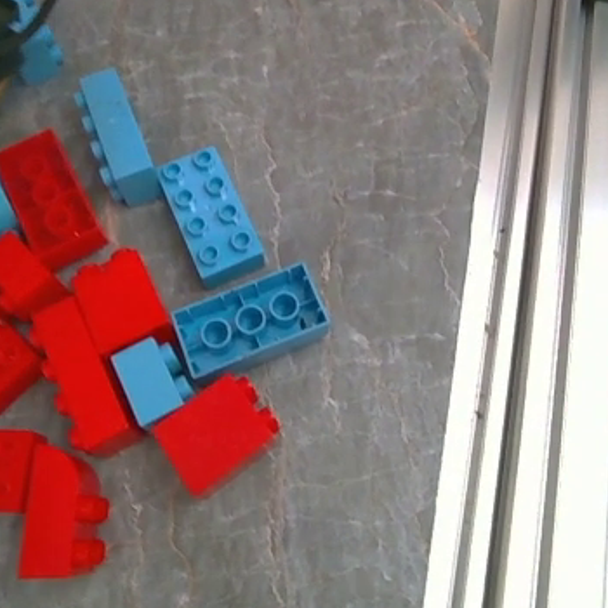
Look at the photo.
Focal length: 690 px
If this photo were placed immediately to the right of another photo, would the red lego brick located at (x=46, y=193) be closer to the join than to this photo's outer edge?
Yes.
Listing the small light-blue brick located at (x=257, y=322) and the small red lego located at (x=65, y=509) by position from left to right, someone accidentally reversed the order. Which ended up last, the small red lego located at (x=65, y=509) or the small light-blue brick located at (x=257, y=322)?
The small red lego.
In the camera image, is it false that the small light-blue brick located at (x=257, y=322) isn't on the red lego brick located at (x=46, y=193)'s right?
Yes.
If this photo were printed and then turned round through a full circle, which side would the small red lego located at (x=65, y=509) be on, left or right?
Left.
